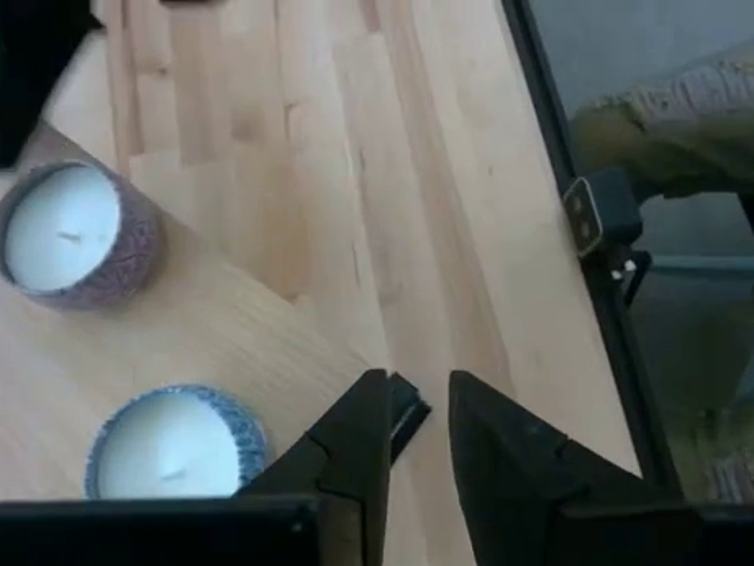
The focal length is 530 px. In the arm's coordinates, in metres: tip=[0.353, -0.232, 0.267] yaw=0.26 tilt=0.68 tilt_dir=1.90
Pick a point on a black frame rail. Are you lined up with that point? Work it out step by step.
Black frame rail: at (612, 314)
Spot straight below the gripper: (414, 451)
Gap right in the image ≈ 0.132 m
Gap up in the image ≈ 0.084 m
Image right, in the arm's axes = (cos(yaw), sin(yaw)) = (cos(0.26), sin(0.26)) = (0.966, 0.257)
Image up, in the arm's axes = (-sin(yaw), cos(yaw)) = (-0.257, 0.966)
Move = gap right × image right + gap up × image up = 0.132 × (0.966, 0.257) + 0.084 × (-0.257, 0.966) = (0.106, 0.115) m
Target = tip + move = (0.353, -0.232) + (0.106, 0.115) = (0.459, -0.117) m
Distance to move = √(0.106² + 0.115²) = 0.156 m
Lined up (within 0.02 m)? 0.156 ≥ 0.02, so no
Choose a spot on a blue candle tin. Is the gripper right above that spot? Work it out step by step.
Blue candle tin: at (171, 451)
Spot straight below the gripper: (414, 451)
Gap right in the image ≈ -0.085 m
Gap up in the image ≈ -0.008 m
Image right, in the arm's axes = (cos(yaw), sin(yaw)) = (cos(0.26), sin(0.26)) = (0.966, 0.257)
Image up, in the arm's axes = (-sin(yaw), cos(yaw)) = (-0.257, 0.966)
Move = gap right × image right + gap up × image up = -0.085 × (0.966, 0.257) + (-0.008) × (-0.257, 0.966) = (-0.080, -0.030) m
Target = tip + move = (0.353, -0.232) + (-0.080, -0.030) = (0.273, -0.262) m
Distance to move = √((-0.080)² + (-0.030)²) = 0.085 m
Lined up (within 0.02 m)? 0.085 ≥ 0.02, so no
